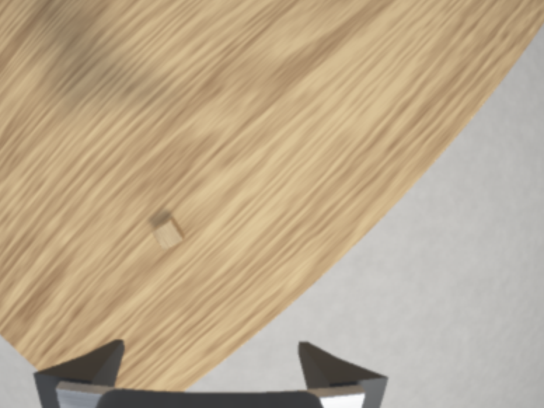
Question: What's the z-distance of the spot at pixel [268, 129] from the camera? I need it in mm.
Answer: Approximately 463 mm.

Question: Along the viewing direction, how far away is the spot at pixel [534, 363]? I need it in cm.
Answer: 183.2 cm from the camera.

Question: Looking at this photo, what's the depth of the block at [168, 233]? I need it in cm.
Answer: 43.4 cm.

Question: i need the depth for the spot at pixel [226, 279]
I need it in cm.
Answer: Its depth is about 48.4 cm.

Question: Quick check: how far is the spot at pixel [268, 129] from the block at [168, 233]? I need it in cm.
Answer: About 18.0 cm apart.

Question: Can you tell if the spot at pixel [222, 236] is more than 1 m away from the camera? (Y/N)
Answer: N.

